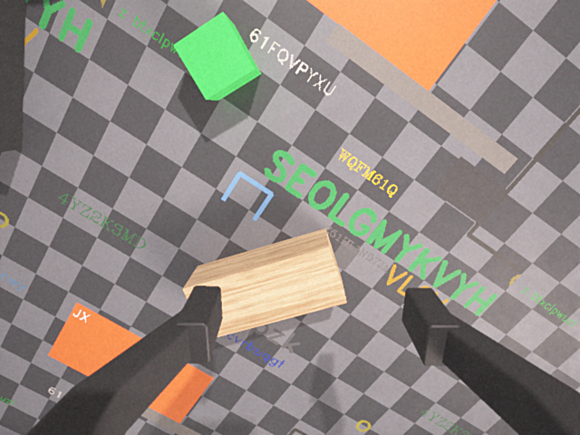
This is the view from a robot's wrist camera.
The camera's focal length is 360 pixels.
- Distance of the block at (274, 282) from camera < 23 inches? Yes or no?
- Yes.
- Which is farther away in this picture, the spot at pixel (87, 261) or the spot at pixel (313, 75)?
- The more distant is the spot at pixel (87, 261).
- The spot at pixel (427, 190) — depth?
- 10.0 inches.
